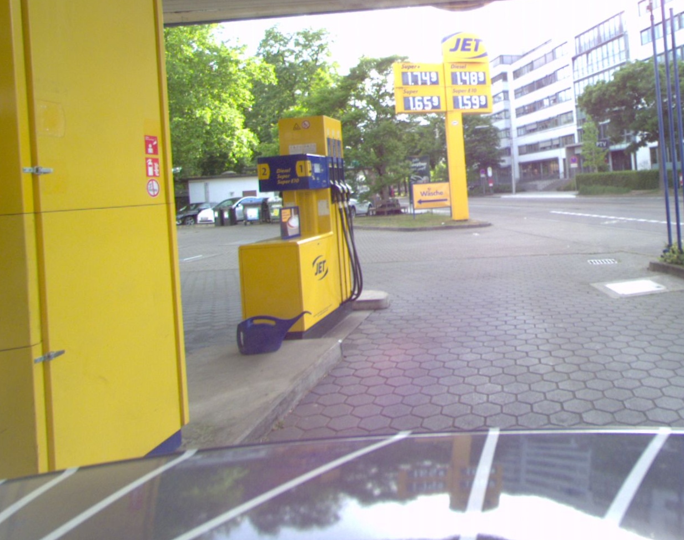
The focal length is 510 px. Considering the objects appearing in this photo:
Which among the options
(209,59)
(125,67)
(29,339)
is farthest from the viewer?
(209,59)

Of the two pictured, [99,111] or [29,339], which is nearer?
[29,339]

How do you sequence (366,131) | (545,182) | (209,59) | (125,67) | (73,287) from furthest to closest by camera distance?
(545,182)
(209,59)
(366,131)
(125,67)
(73,287)

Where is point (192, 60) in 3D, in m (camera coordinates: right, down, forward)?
(-10.66, -15.72, 40.55)

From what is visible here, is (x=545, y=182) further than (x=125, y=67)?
Yes

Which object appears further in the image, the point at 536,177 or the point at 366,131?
the point at 536,177

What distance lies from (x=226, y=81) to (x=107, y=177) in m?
41.2

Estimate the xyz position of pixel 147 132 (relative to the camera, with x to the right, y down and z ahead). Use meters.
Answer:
(-0.97, -0.74, 3.01)

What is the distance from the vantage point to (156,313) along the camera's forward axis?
10.3 feet

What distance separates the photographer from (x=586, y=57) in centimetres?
5268

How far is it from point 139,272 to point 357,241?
1530 centimetres

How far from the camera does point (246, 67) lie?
41503 millimetres

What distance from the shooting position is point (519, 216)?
77.7ft

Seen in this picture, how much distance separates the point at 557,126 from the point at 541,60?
10.6 metres

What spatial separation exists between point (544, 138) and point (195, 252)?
202ft

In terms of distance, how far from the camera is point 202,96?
3820 cm

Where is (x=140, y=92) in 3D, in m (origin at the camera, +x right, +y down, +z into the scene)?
(-1.00, -0.94, 2.94)

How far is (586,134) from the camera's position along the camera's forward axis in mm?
46088

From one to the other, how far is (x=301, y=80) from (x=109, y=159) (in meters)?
59.4

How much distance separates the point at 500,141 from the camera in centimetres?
6431

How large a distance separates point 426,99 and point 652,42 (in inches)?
527

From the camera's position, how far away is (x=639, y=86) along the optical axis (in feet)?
87.5

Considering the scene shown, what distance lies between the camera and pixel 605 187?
36.0 metres
